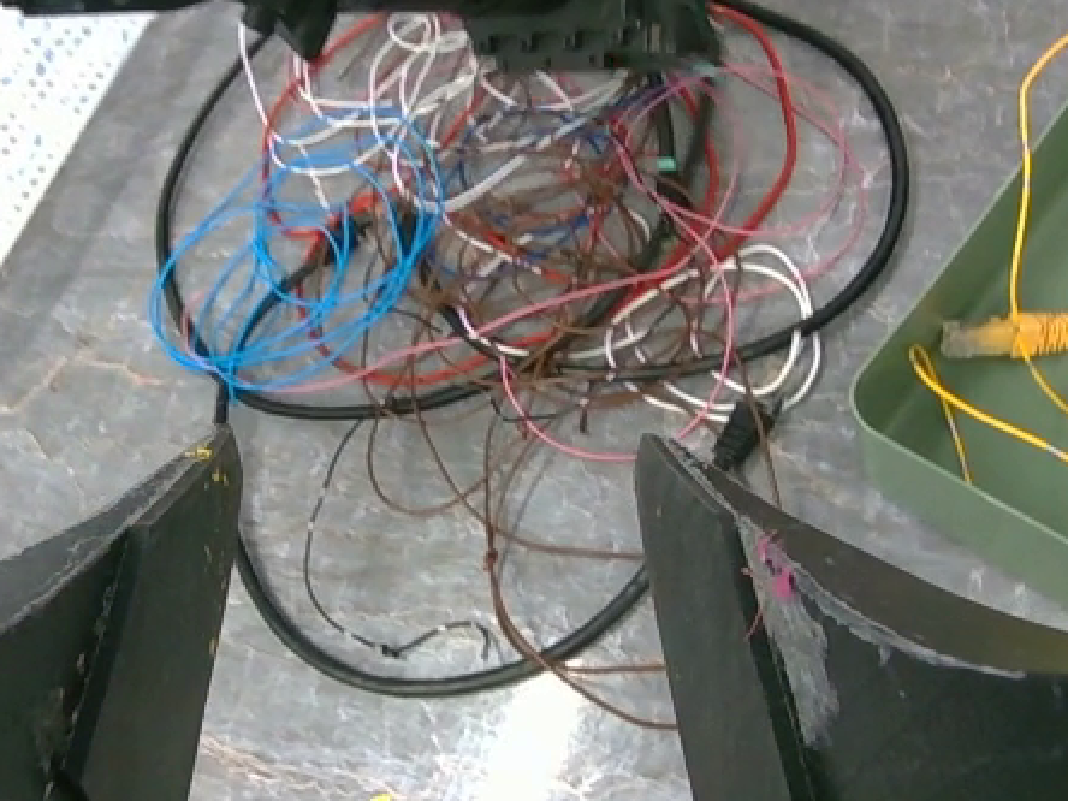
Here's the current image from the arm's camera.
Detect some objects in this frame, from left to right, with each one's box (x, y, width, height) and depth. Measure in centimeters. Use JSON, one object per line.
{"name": "blue wire", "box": [147, 108, 298, 284], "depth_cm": 46.0}
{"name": "white wire", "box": [575, 243, 248, 178], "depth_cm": 35.4}

